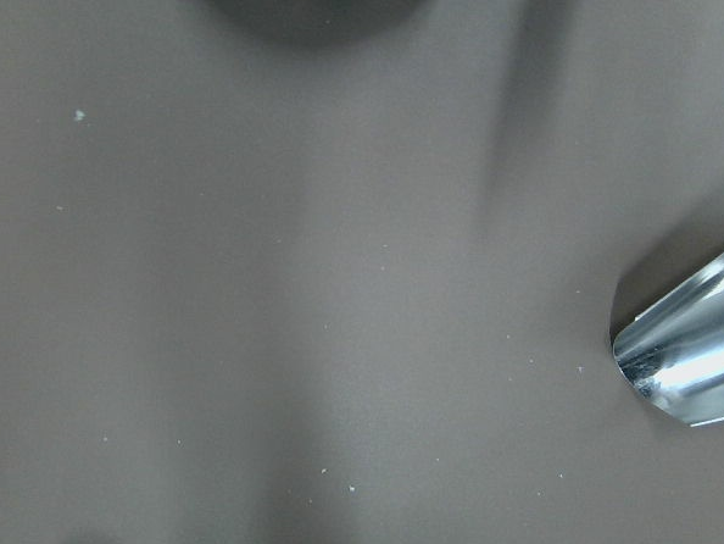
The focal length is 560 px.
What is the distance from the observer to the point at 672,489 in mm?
324

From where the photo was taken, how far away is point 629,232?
0.30 m

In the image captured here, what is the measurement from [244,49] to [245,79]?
0.01 m

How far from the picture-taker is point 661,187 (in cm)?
29.6

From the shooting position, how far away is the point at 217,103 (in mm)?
287

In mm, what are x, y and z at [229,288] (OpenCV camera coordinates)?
(-71, 9, 302)

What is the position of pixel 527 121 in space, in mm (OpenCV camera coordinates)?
(85, -77, 290)

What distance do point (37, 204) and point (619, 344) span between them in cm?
31.7

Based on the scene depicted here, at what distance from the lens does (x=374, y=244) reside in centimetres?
29.9

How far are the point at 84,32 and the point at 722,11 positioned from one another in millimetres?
320

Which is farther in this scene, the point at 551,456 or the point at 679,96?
the point at 551,456

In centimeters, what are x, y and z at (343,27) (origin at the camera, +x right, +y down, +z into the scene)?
(-0.9, -12.2, 28.2)

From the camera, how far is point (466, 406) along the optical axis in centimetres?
31.4

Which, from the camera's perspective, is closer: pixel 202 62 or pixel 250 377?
pixel 202 62

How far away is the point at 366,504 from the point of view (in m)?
0.32

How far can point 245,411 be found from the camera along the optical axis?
0.31 metres

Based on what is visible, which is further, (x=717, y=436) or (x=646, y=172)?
(x=717, y=436)

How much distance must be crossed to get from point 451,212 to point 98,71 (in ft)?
0.64

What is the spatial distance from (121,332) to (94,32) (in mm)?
155

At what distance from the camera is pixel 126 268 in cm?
29.9

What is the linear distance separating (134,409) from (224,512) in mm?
79
